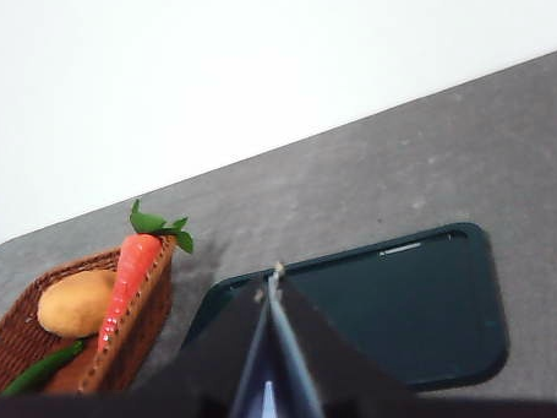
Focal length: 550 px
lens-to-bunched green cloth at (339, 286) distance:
Not in frame.
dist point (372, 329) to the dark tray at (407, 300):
3.5 centimeters.
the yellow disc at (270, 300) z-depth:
No yellow disc in view.
